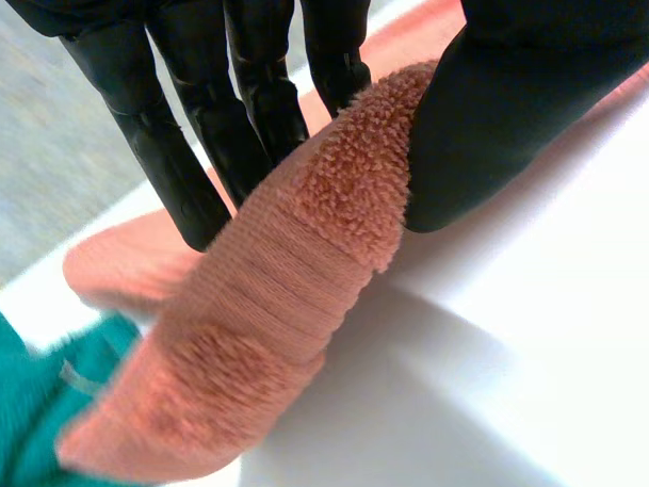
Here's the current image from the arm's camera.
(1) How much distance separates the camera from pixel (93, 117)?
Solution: About 53.9 centimetres.
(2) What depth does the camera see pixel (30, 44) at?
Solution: It's about 48.7 centimetres away.
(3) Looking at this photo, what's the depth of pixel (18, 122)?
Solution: About 50.0 centimetres.
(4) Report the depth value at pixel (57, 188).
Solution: Close to 53.7 centimetres.
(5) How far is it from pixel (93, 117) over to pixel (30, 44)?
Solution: About 10.0 centimetres apart.
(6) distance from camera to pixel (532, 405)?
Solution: It's 20.6 centimetres away.
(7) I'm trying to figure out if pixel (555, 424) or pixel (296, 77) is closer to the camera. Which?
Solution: Pixel (555, 424), I think.
